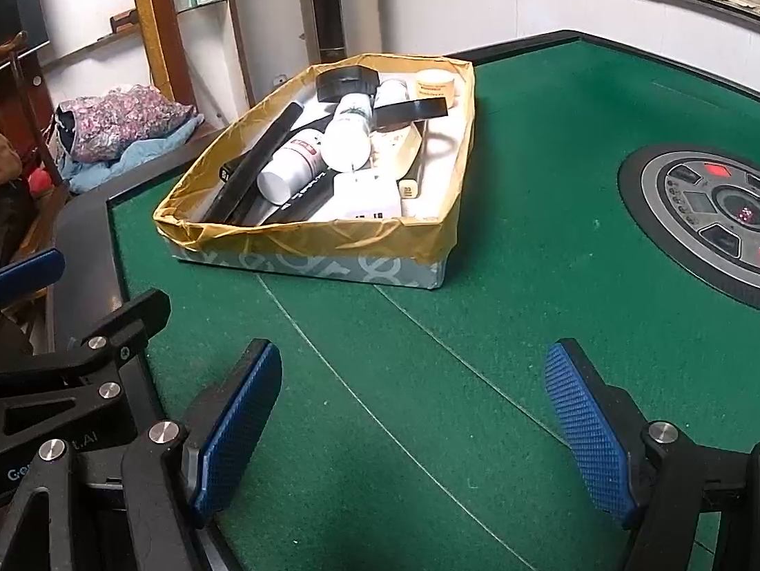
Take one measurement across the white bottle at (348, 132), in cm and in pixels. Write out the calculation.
Physical size ≈ 3.0 cm
Edge pixels: (325, 132), (369, 133)
Size in pixels = √((369 − 325)² + (133 − 132)²) = 44 px
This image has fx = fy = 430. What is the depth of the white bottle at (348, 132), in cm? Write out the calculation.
Distance from the camera = focal length × physical size ÷ size in pixels = 430 × 3.0 ÷ 44 = 29.3 cm
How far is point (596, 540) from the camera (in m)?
0.12
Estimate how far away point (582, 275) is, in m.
0.23
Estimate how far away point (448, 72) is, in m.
0.41
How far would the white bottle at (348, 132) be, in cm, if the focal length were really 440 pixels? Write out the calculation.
Distance from the camera = focal length × physical size ÷ size in pixels = 440 × 3.0 ÷ 44 = 30.0 cm
